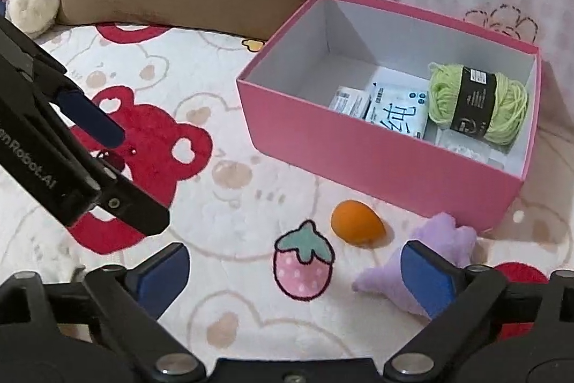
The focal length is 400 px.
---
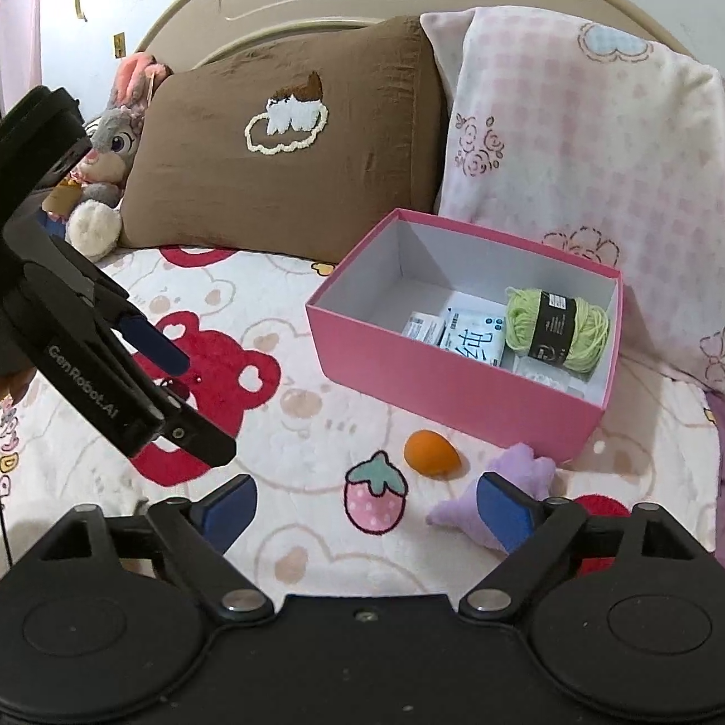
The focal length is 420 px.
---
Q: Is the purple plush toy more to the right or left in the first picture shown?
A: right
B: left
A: A
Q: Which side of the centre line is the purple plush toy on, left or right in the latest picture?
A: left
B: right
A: B
